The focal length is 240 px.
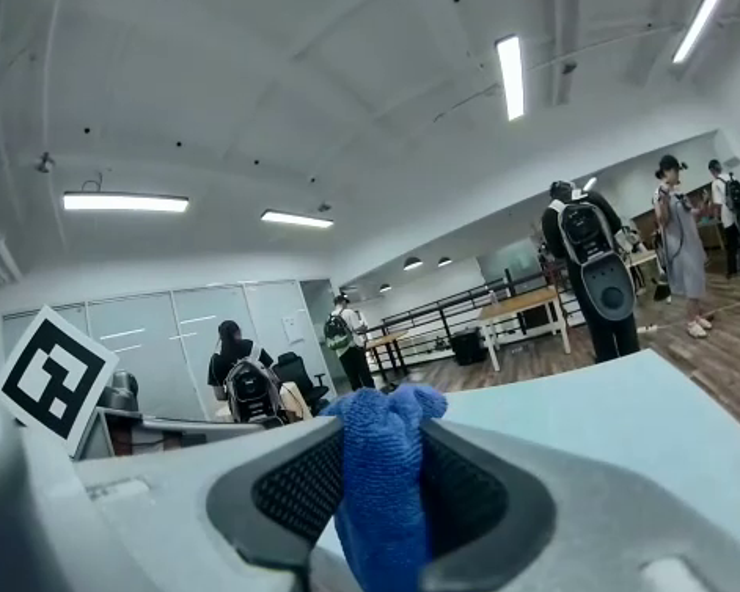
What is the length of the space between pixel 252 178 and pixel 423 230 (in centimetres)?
282.3

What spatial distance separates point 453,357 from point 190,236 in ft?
15.004

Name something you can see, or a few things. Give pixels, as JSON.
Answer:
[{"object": "cloth", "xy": [387, 501]}]

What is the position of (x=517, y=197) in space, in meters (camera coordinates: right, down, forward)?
(2.233, -1.531, 3.075)

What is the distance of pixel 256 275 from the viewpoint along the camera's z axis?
3625mm

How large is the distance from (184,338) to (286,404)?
156.5 centimetres

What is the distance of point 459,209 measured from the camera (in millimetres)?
3599

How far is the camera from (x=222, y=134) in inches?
84.94

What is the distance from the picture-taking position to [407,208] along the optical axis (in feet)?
13.364

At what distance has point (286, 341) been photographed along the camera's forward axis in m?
3.679

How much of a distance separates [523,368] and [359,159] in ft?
12.193

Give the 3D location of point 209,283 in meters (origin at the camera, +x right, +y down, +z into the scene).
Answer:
(-2.251, -0.181, 3.006)

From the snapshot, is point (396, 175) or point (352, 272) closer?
point (396, 175)

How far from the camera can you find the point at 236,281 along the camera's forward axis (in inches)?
131.08

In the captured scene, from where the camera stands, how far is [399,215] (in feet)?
13.690

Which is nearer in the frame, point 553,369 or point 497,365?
point 553,369

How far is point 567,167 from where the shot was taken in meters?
2.580

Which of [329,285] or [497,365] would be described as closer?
[497,365]
